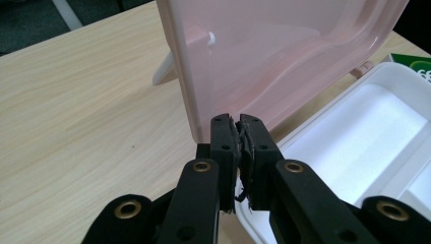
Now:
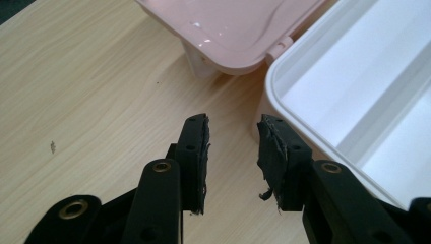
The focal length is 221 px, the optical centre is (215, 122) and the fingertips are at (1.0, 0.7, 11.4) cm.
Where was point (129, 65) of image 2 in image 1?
[108, 123]
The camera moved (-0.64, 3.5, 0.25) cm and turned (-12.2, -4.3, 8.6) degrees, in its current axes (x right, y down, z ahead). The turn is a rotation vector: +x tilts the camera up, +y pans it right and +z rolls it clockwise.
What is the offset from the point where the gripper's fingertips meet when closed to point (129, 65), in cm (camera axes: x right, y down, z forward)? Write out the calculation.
Same point in image 1: (108, 123)
Lens distortion: small
Corrected for the turn = (108, 123) rotated by (12.2, 4.3, -8.6) degrees = (124, 91)
Disparity in y = 91 - 65 = 26 px
Pixels from centre = 91 - 122 = -31 px
Depth = (focal length · move down - pixels from centre · move ahead) / disparity = (221 · 3.5 - (-31) · 0.25) / 26 = (773.5 - (-7.75)) / 26 = 781.25 / 26 = 30.0 cm
Right of the camera = (x - centre x) · depth / focal length = (129 - 215) · 30.0 / 221 = -11.7 cm
Down from the camera = (y - centre y) · depth / focal length = (65 - 122) · 30.0 / 221 = -7.7 cm
Offset = (right, down, depth) - fingertips = (-11.7, -7.7, 30.0) - (1.0, 0.7, 11.4) = (-12.7, -8.4, 18.6) cm
Between the fingers? no
